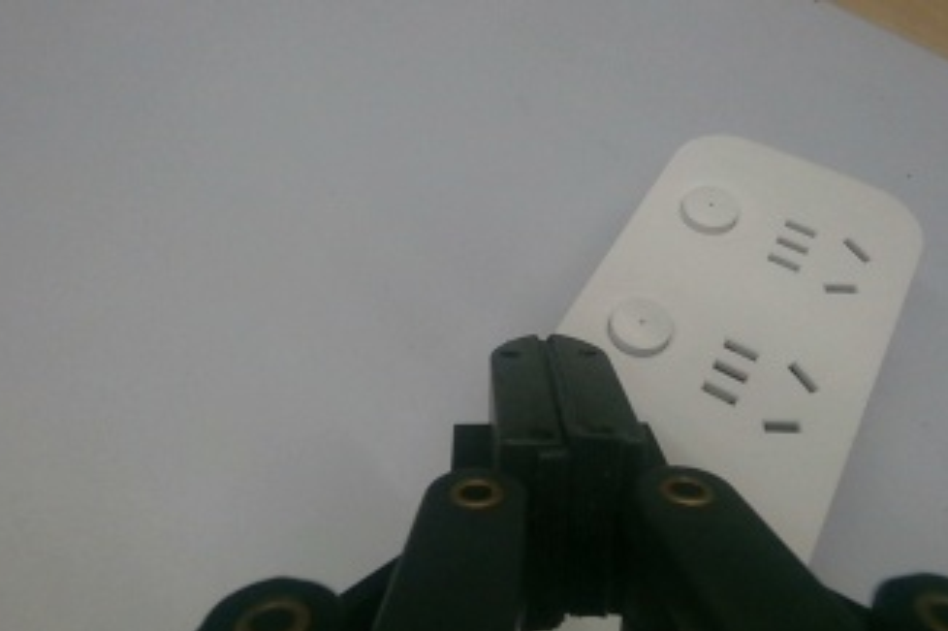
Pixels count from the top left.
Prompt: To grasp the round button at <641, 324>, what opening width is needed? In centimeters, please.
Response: Just about 1.4 cm.

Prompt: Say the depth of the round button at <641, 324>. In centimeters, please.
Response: 14.5 cm from the camera.

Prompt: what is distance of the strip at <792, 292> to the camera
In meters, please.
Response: Roughly 0.150 m.

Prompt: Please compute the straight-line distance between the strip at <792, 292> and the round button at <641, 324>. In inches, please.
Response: Approximately 1.5 in.

